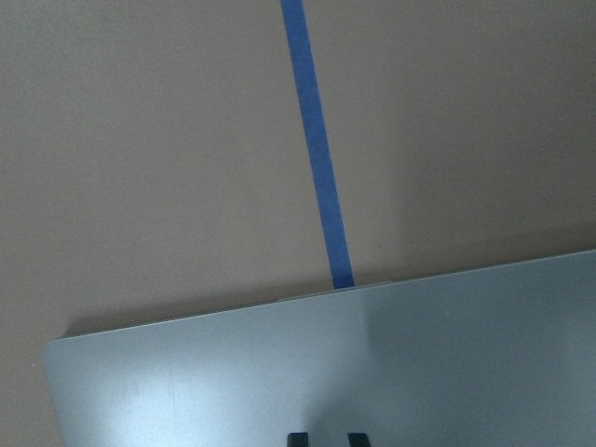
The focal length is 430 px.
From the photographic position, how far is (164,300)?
223 mm

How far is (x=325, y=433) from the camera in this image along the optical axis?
20.5 centimetres

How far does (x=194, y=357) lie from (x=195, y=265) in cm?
4.5

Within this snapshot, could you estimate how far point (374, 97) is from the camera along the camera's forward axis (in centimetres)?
20.0

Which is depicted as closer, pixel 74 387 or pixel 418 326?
pixel 418 326

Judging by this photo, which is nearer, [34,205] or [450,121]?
[450,121]

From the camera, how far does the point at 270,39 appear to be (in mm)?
204

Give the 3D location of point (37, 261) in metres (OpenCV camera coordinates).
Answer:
(-0.139, 0.019, 0.231)

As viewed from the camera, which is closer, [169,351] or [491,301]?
[491,301]

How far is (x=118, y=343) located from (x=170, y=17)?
0.163 m

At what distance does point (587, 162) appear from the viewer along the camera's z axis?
7.50 inches

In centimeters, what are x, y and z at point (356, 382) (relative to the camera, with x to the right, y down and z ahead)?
(2.7, 7.3, 20.2)

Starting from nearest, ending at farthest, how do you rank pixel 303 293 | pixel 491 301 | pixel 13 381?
pixel 491 301 < pixel 303 293 < pixel 13 381

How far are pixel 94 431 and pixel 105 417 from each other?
0.034ft

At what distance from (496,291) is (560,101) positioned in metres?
0.088

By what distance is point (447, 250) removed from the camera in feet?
0.663

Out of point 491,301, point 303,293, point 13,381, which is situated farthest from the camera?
point 13,381

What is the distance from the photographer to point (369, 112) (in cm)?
20.1

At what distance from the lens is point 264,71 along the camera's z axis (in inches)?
8.10

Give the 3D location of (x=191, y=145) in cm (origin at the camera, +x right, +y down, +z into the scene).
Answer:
(-5.3, -3.9, 21.4)

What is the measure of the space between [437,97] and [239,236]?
11.4 centimetres

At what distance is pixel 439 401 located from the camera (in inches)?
7.77
